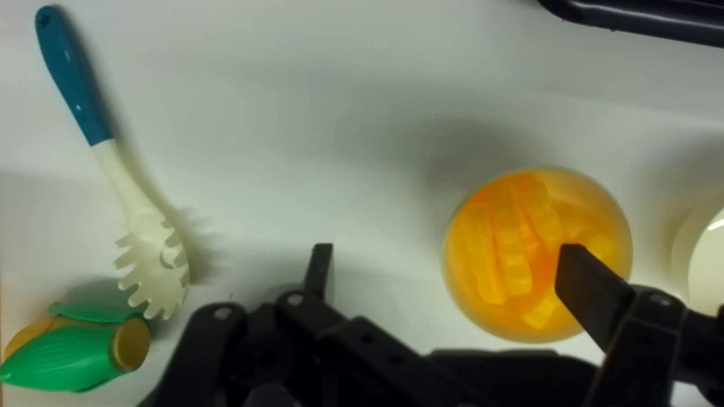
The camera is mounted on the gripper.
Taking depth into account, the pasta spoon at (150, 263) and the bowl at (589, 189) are 22 cm apart.
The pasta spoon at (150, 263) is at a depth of 22 cm.
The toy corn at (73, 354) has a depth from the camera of 20 cm.
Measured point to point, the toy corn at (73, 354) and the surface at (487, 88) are 24 cm apart.
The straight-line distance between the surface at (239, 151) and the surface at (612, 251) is 18 cm.
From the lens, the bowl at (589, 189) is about 18 cm away.
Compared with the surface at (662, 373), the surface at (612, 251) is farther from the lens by 9 cm.
